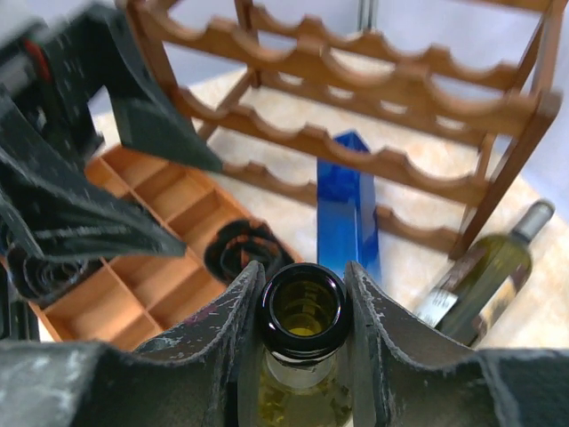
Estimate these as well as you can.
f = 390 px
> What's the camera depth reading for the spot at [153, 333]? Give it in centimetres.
48.2 cm
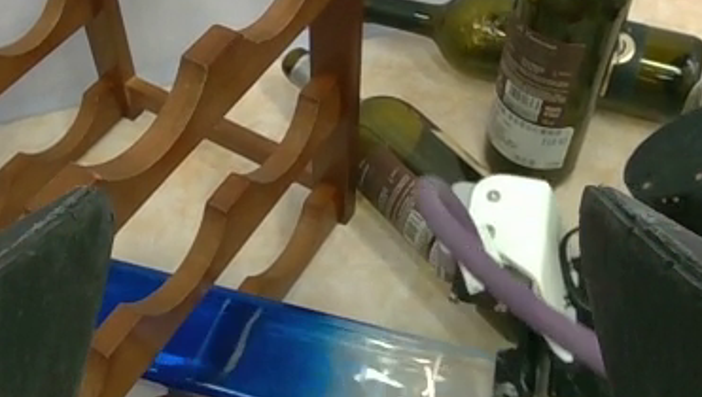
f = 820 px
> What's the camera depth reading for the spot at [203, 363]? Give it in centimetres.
47.2 cm
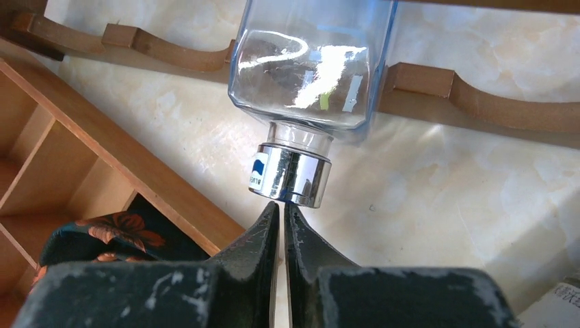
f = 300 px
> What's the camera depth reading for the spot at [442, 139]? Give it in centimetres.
17.6 cm
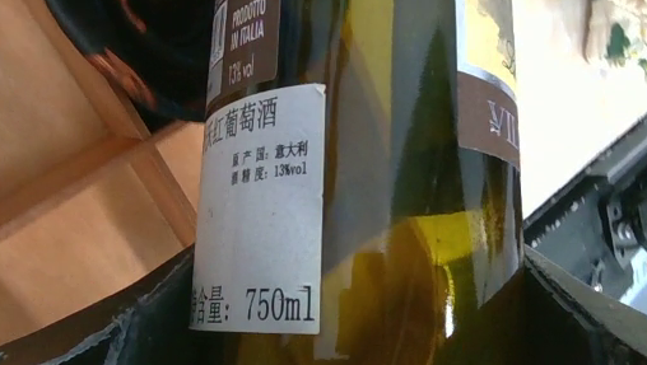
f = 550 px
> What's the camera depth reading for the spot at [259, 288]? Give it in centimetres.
9.8 cm
